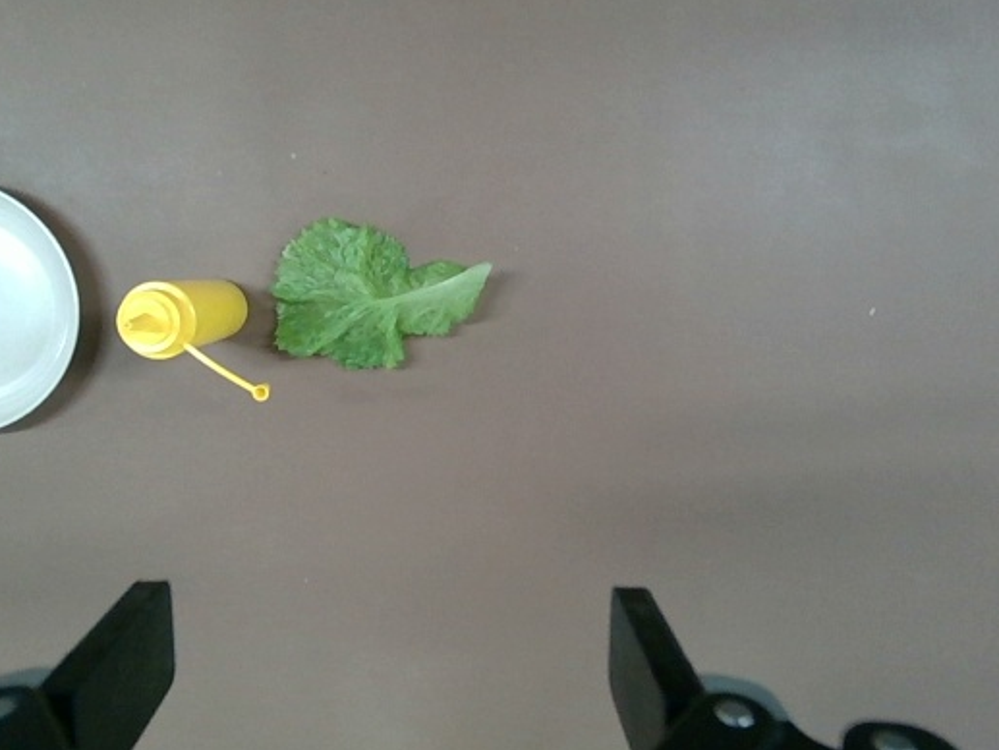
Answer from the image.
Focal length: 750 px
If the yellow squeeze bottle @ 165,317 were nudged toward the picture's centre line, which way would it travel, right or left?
Right
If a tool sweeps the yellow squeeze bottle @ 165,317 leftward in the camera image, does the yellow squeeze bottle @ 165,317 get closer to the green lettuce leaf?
No
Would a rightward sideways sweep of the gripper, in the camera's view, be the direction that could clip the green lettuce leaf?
No
